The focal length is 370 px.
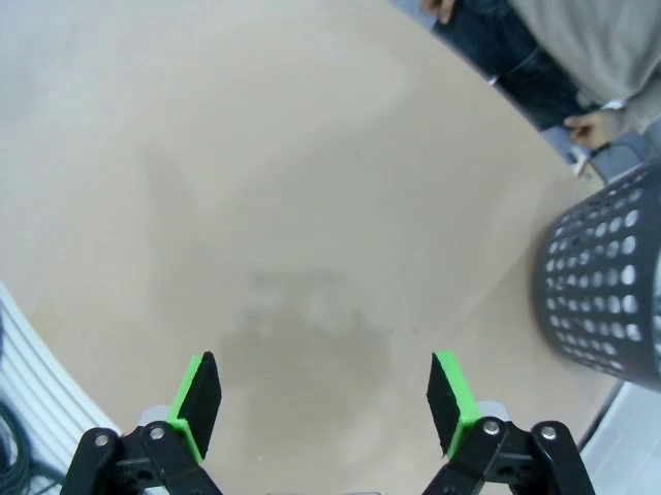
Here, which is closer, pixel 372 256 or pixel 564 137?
pixel 372 256

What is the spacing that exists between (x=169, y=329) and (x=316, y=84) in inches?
12.01

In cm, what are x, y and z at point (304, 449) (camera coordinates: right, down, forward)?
(-2.7, 19.1, 35.3)

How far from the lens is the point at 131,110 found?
1.183 ft

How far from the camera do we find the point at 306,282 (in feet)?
1.208

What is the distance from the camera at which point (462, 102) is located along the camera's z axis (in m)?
0.408

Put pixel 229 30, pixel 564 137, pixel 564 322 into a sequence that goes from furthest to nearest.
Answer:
pixel 564 137 → pixel 229 30 → pixel 564 322

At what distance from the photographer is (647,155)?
1440 mm

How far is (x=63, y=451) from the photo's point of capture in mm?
440

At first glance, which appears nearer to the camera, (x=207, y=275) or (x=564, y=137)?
(x=207, y=275)

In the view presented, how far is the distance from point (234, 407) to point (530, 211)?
0.398 m

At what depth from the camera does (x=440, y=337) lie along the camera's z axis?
0.380 m

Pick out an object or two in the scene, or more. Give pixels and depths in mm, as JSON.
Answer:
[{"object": "basket", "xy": [605, 290], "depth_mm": 258}, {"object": "tan sweater", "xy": [588, 42], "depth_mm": 397}]

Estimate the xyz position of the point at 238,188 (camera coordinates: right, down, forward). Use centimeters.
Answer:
(-9.3, -7.5, 36.8)

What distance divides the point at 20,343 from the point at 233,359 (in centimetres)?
41.8

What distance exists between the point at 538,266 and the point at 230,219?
0.341 meters

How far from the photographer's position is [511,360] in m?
0.388

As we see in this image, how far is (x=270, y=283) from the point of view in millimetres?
364
